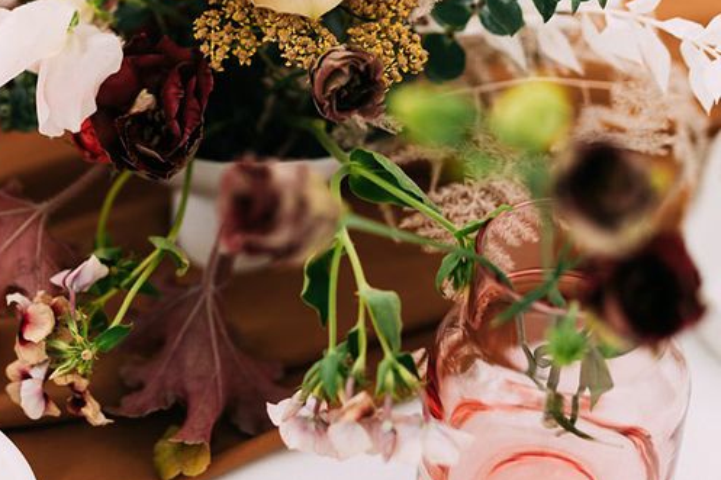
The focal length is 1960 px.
Looking at this photo, what's the depth of the pink glass bud vase? Use centimeters. 60 centimeters
how long is the yellow yarrow cluster @ (x=314, y=38) actually, not in the image
Use centimeters. 7 centimeters
From the camera, how far is the white sweet pea flower @ (x=41, y=35)? Use centimeters. 59 centimeters
Now find how far the yellow yarrow cluster @ (x=314, y=38) is from the pink glass bud vase @ (x=536, y=453). Use centimeters. 14 centimeters
